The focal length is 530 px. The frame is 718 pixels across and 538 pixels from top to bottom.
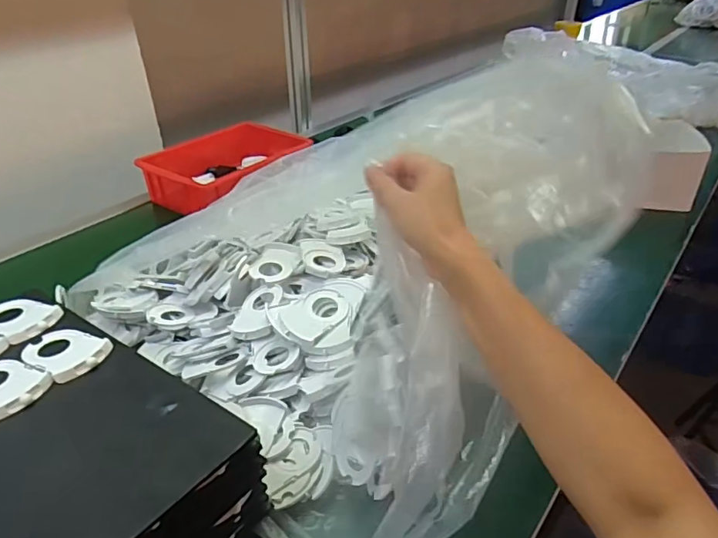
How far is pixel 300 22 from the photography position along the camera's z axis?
1.242m

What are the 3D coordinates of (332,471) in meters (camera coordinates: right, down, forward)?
(-0.025, 0.194, 0.488)

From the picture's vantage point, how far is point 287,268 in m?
0.672

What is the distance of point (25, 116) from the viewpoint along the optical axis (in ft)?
3.848

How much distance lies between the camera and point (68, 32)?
1.245 m

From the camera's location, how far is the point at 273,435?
0.515 meters

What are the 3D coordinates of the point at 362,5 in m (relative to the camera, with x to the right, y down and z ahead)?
(0.019, -1.157, 2.454)

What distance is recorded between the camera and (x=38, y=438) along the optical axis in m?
0.415

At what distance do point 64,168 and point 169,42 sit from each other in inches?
25.24

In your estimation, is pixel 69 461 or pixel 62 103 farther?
pixel 62 103

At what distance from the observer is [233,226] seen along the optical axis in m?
0.697

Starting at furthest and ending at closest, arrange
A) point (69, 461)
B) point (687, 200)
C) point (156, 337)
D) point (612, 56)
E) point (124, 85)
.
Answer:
point (612, 56), point (124, 85), point (687, 200), point (156, 337), point (69, 461)

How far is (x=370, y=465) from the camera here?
454mm

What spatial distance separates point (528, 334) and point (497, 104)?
305 millimetres

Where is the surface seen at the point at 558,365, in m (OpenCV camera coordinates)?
(0.131, 0.064, 0.338)

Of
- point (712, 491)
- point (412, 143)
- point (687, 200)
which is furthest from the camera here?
point (712, 491)

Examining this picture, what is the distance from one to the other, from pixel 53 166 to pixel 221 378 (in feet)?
2.949

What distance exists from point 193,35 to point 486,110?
4.596 feet

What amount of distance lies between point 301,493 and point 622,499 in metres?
0.289

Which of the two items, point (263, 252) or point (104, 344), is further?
point (263, 252)

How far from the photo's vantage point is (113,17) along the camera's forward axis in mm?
1295

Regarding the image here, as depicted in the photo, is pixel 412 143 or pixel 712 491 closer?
pixel 412 143

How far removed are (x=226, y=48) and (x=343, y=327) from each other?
143.8 centimetres
